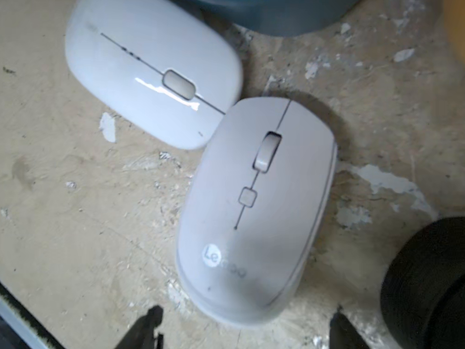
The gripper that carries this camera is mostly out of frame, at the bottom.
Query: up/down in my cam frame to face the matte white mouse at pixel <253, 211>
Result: Up.
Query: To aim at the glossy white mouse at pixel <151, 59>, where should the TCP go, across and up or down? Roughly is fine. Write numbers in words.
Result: Left by four centimetres / up by six centimetres.
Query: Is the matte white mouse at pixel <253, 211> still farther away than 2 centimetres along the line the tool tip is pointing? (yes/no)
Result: Yes.
